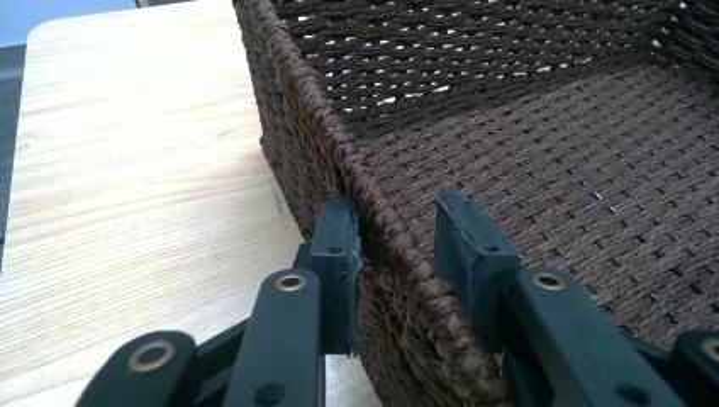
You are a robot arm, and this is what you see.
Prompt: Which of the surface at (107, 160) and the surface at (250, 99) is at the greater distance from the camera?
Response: the surface at (250, 99)

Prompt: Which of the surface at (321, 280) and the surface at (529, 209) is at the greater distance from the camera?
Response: the surface at (529, 209)

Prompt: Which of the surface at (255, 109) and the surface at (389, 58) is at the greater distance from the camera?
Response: the surface at (255, 109)

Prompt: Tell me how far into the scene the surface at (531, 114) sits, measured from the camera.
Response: 11.1 inches

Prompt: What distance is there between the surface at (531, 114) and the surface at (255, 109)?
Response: 8.4 inches

